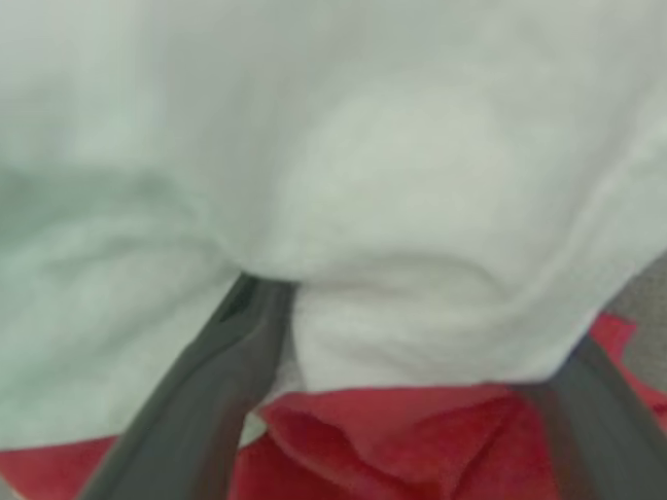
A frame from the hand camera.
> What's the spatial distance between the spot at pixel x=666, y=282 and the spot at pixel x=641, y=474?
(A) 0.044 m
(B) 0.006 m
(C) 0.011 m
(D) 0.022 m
A
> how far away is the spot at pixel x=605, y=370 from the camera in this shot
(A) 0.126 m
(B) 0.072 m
B
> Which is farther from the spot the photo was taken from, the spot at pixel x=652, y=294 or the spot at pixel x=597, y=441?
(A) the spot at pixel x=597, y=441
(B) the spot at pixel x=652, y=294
B
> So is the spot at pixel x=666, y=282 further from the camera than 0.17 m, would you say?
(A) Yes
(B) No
B
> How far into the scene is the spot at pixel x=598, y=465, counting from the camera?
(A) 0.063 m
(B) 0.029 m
A
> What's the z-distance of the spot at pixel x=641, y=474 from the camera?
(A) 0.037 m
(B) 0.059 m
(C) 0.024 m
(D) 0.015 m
B
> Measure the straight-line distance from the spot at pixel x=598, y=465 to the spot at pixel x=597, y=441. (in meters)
0.003 m.
